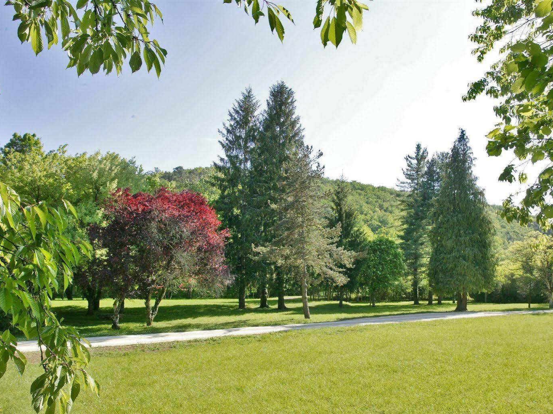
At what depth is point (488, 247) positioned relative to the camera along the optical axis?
23712mm

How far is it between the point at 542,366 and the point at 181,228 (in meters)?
12.9

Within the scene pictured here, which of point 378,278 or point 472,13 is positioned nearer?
point 472,13

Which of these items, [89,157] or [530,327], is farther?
[89,157]

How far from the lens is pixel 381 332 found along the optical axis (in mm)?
12164

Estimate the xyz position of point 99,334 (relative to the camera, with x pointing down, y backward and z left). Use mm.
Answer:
(4688, -14244, 6385)

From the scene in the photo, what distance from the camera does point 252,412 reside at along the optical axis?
5.72 m

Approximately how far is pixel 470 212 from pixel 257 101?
1780 centimetres

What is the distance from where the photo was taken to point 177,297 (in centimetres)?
4722

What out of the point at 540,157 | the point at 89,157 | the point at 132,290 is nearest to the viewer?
the point at 540,157

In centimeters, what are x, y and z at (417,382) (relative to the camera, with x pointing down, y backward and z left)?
(329, -651, -265)

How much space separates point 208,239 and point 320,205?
6.15 metres

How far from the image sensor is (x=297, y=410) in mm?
5673

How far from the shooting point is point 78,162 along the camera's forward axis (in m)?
20.0

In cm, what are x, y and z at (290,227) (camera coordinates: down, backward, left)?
(107, -1871, -79)

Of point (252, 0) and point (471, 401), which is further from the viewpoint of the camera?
point (471, 401)

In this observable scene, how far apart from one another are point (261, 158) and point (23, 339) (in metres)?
16.1

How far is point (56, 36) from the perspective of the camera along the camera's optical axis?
2415 mm

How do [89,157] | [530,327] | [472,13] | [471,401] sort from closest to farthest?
[471,401]
[472,13]
[530,327]
[89,157]

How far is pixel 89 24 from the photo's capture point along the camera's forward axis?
6.28 feet

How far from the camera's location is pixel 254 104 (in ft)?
92.2

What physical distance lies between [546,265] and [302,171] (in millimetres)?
21991

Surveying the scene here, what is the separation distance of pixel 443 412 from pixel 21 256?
564 centimetres
